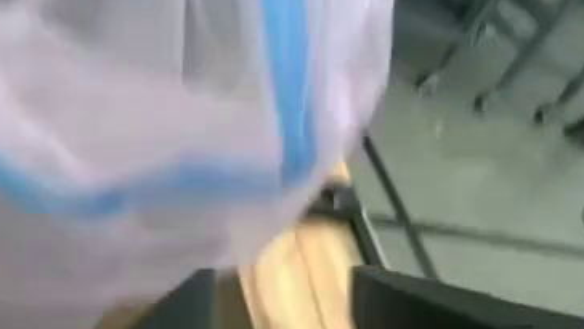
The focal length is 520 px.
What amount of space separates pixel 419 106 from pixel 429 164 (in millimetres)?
602

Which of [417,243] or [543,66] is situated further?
[543,66]

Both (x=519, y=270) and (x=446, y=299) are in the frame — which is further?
(x=519, y=270)

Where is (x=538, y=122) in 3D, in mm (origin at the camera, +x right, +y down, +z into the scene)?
(1690, -281, 3828)

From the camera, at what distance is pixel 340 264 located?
2.501 feet

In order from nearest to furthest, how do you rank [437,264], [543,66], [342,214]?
[342,214] < [437,264] < [543,66]

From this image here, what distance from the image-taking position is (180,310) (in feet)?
0.27

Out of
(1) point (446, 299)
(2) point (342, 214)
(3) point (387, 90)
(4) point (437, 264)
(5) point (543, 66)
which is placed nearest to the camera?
(1) point (446, 299)

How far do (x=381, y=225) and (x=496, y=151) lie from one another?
132.3cm

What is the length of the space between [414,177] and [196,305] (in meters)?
2.62

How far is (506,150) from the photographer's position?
10.800 ft

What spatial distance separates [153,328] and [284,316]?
1.957 feet

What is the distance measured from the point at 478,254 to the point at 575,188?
1.27 metres

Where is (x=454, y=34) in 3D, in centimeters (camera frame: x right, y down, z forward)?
(97.3, -78.3, 333.2)

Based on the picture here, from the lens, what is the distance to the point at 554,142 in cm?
366.8

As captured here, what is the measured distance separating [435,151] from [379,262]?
7.415 ft

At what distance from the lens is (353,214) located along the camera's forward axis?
0.84m

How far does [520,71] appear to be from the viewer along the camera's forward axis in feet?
11.67

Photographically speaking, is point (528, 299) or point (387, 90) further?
point (387, 90)

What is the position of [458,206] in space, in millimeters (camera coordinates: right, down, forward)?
(787, 205, 2586)

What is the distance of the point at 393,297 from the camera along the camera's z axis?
0.09 m

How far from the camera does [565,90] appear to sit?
150.93 inches

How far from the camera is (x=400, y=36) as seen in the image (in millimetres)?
3967
